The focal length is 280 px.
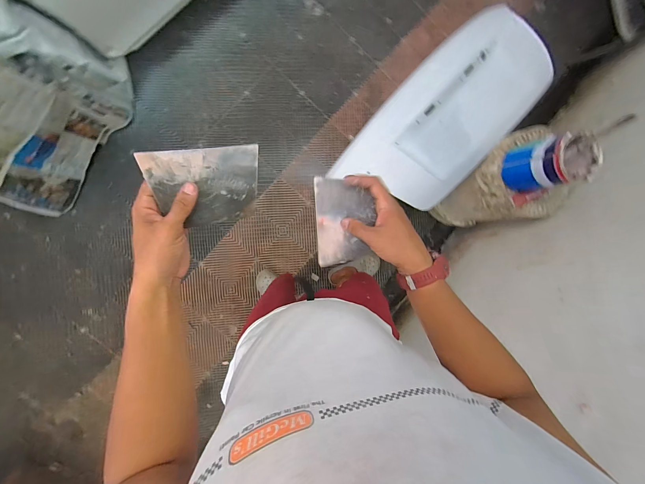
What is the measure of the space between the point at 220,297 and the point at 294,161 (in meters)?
0.805

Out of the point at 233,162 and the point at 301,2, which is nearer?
the point at 233,162

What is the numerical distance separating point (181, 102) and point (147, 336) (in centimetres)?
138.4

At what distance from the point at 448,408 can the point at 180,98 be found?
161.2 cm

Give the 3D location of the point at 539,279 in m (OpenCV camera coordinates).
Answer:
(0.708, 0.123, 0.901)

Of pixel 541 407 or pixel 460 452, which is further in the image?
pixel 541 407

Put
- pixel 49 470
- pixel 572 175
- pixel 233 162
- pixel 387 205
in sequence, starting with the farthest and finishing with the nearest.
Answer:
1. pixel 49 470
2. pixel 572 175
3. pixel 387 205
4. pixel 233 162

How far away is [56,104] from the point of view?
39.68 inches

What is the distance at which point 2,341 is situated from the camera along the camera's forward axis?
4.317 feet

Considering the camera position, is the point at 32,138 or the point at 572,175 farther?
the point at 32,138

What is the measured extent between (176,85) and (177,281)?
53.84 inches

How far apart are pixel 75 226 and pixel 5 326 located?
0.567m

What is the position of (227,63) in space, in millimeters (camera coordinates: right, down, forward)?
(-472, -888, 1375)

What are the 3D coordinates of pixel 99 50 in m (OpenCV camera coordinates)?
(-0.847, -0.726, 1.049)

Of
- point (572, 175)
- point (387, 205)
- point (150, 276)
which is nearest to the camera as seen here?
point (150, 276)

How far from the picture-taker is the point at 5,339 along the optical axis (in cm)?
131.5

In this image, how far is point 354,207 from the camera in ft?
1.473

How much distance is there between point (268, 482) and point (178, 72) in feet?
5.375

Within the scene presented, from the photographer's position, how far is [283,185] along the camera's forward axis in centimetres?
144.5

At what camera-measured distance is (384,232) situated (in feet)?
1.338

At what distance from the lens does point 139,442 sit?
30.8 centimetres

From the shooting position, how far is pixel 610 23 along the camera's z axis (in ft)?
4.606

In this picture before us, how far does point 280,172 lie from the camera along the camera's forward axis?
4.714 feet
